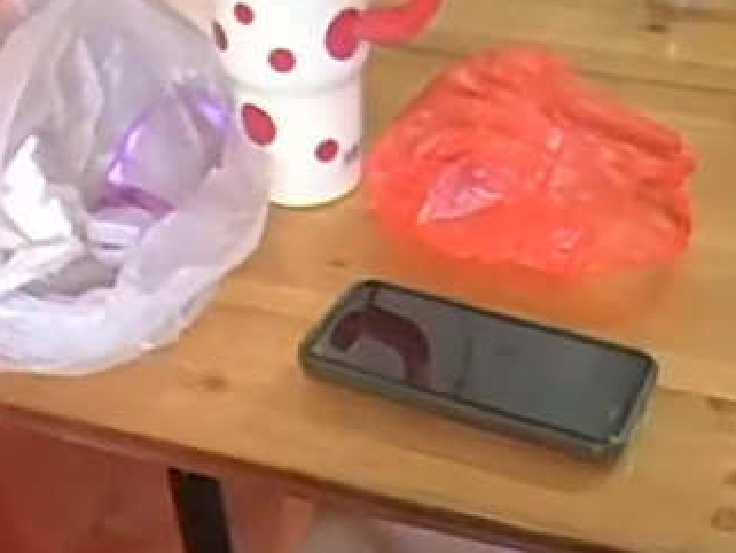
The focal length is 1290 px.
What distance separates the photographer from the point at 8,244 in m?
0.665

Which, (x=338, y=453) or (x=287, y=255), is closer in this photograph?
(x=338, y=453)

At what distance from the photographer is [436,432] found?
0.590 metres

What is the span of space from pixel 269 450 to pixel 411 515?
0.074 m

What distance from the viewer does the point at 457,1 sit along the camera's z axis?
36.92 inches

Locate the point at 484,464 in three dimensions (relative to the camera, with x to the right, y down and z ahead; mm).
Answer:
(53, 85, 578)

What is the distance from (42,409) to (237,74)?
0.207 meters

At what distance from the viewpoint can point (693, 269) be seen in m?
0.679

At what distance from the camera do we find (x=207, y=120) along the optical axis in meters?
0.792

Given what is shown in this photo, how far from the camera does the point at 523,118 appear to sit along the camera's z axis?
29.44 inches

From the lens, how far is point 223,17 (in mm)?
691

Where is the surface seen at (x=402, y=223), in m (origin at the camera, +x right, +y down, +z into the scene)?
(0.019, -0.028, 0.699)

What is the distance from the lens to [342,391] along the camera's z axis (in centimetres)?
61.4

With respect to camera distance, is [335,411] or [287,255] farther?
[287,255]

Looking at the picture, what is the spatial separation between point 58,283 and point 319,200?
15.9cm

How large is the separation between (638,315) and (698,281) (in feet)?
0.162

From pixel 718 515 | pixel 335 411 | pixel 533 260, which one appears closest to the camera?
pixel 718 515

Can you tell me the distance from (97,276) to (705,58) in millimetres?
443

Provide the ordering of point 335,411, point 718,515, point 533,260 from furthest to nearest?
point 533,260 → point 335,411 → point 718,515

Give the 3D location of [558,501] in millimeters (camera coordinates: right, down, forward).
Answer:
(84, 99, 560)

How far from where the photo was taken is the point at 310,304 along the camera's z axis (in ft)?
2.252

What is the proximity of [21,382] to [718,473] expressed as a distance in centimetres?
33.7

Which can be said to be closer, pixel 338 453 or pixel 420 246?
pixel 338 453
